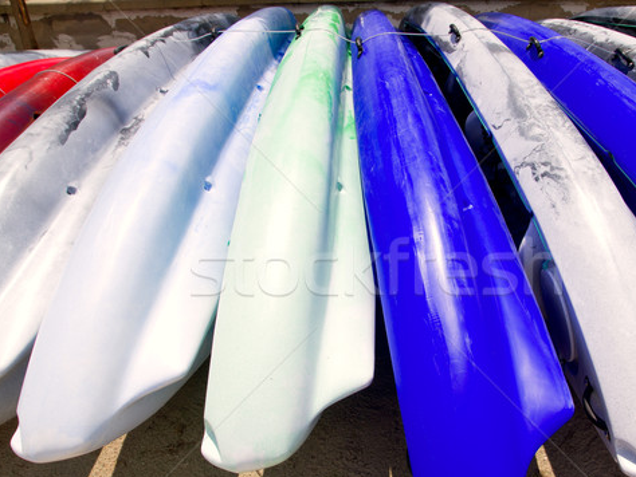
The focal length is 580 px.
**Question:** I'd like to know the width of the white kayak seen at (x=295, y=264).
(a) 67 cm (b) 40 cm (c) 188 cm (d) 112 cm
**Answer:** (a)

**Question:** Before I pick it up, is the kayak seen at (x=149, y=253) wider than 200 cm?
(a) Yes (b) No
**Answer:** (b)

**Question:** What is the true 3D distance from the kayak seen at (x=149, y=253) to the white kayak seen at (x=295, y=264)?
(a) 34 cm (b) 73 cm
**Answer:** (b)

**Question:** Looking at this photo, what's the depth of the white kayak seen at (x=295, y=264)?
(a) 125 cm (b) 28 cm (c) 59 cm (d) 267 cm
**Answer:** (d)

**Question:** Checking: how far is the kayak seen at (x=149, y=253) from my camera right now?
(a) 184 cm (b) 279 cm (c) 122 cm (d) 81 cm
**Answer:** (b)

